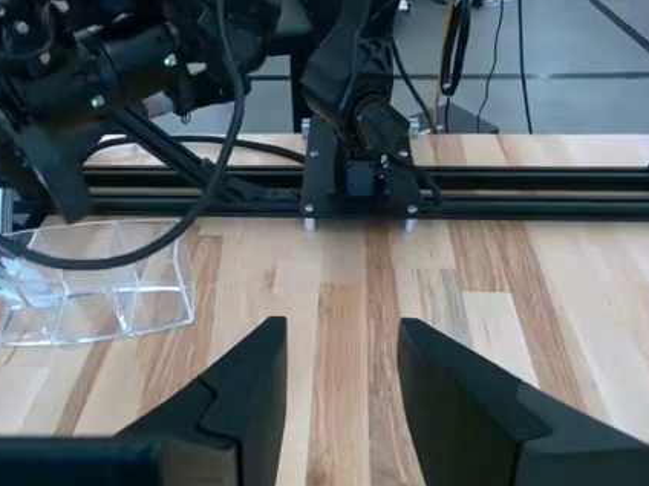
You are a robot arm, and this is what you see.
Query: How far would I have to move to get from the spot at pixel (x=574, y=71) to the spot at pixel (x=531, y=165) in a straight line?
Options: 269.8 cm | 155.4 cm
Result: 269.8 cm
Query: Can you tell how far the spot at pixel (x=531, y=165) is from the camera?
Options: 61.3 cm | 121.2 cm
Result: 61.3 cm
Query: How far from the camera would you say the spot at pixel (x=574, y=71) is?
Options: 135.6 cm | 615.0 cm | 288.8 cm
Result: 288.8 cm
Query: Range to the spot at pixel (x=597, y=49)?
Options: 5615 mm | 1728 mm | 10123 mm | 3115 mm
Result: 3115 mm
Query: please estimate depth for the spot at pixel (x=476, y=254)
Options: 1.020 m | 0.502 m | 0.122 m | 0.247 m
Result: 0.502 m
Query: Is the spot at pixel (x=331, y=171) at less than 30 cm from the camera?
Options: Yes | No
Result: No
